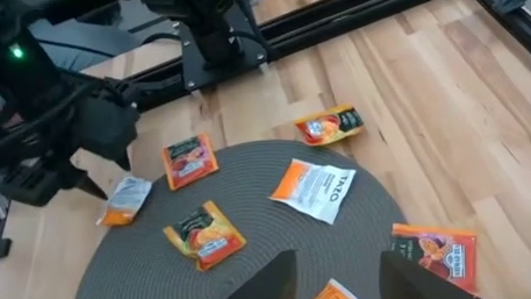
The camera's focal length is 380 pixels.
Is the grey disc at pixel 144,294 neither left of the centre nor in the exact middle of the photo? no
Reading the picture as a north-up map, is the packet at pixel 205,235 further south than the grey disc at pixel 144,294? no
Shifting the gripper to the camera's left: is that moving closer to the grey disc at pixel 144,294? yes
